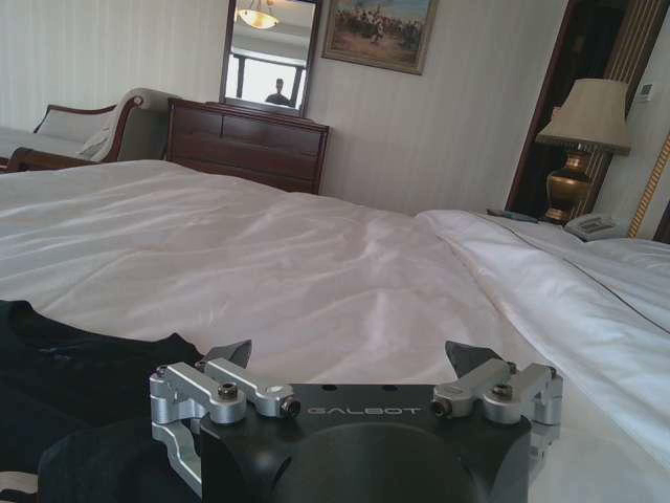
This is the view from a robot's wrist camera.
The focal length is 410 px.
Let me know the depth of the spot at pixel [467, 117]. 3.27 m
Of the spot at pixel [125, 60] and the spot at pixel [343, 365], which is a longer way from the camera? the spot at pixel [125, 60]
Estimate depth: the spot at pixel [378, 128]. 3.33 m
How far into the scene is the spot at pixel [68, 63], counting from the camera? 3.28 m
what is distance of the spot at pixel [327, 113] to the camera 3.32 m
